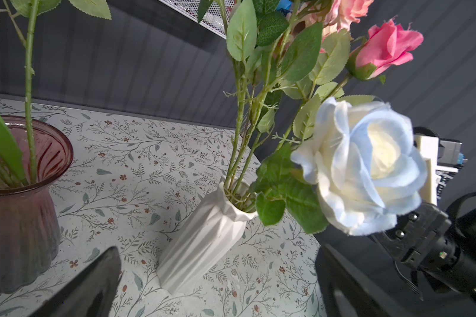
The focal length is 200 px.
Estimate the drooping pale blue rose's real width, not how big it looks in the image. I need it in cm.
Approx. 7.3 cm.

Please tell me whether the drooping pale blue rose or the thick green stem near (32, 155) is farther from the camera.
The thick green stem.

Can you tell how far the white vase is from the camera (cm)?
Approx. 27.8 cm.

